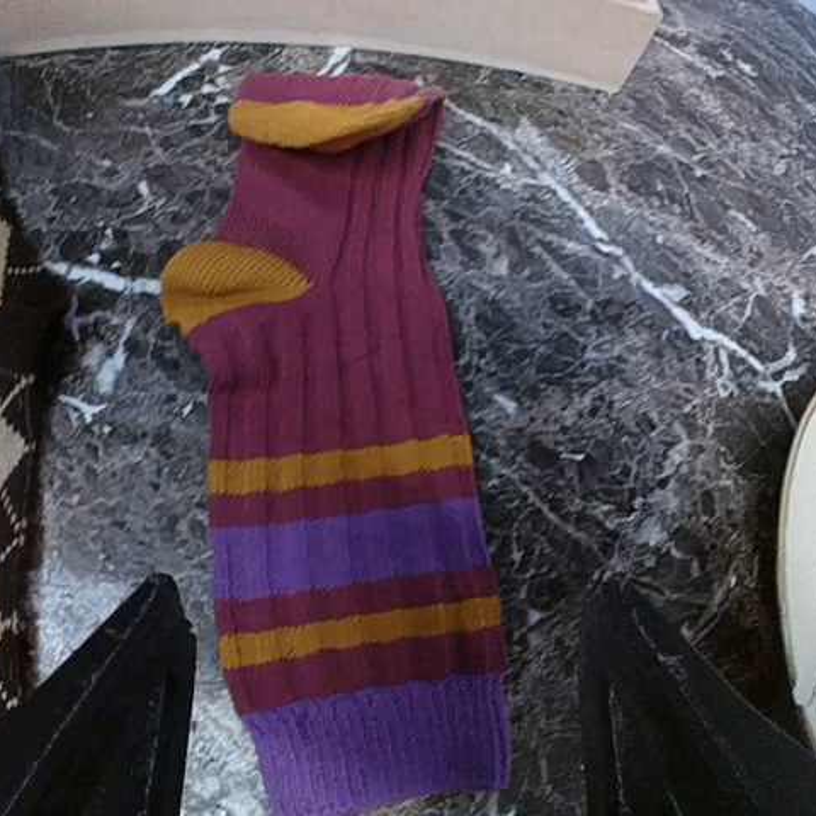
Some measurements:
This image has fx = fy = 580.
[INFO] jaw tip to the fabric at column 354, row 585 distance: 8.9 cm
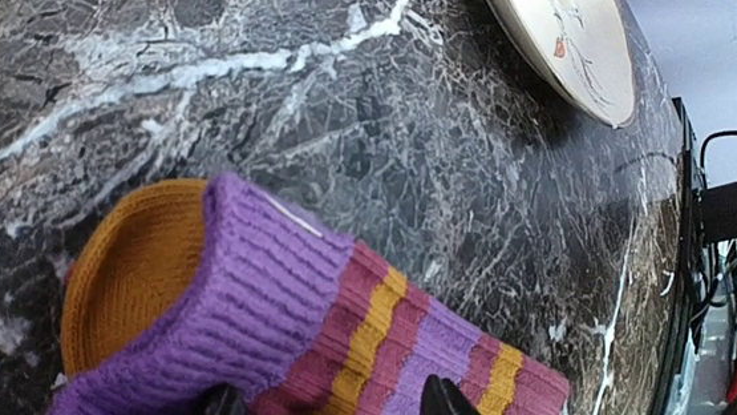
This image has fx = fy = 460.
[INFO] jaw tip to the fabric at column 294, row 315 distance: 2.1 cm
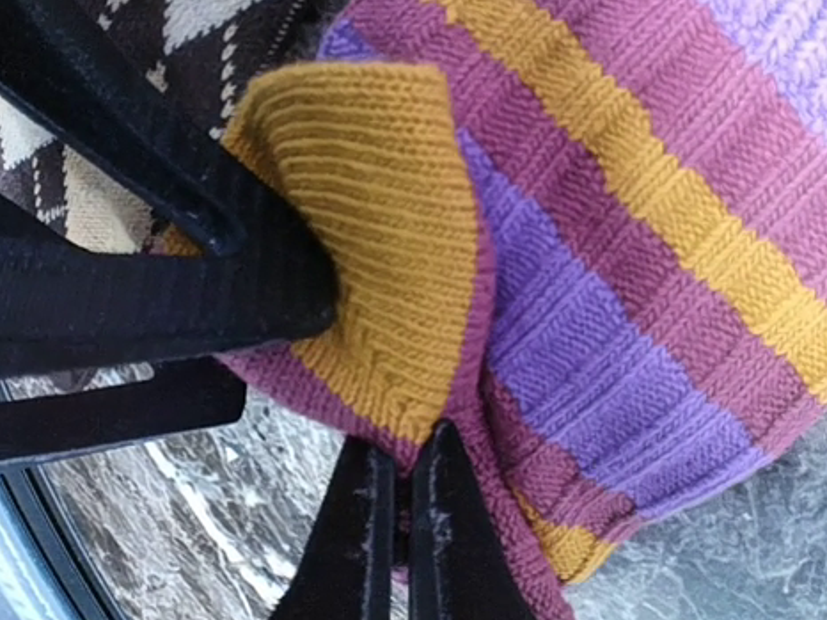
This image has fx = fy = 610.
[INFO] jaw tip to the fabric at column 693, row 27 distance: 6.7 cm
